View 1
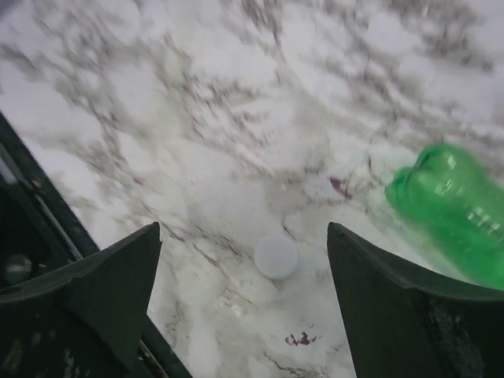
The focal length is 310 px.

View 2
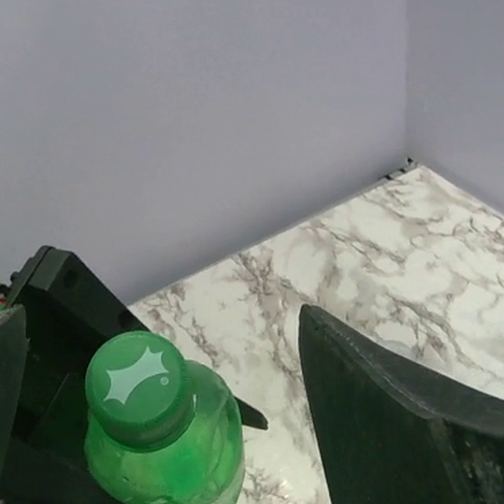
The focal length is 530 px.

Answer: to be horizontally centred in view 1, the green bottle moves left.
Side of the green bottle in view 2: left.
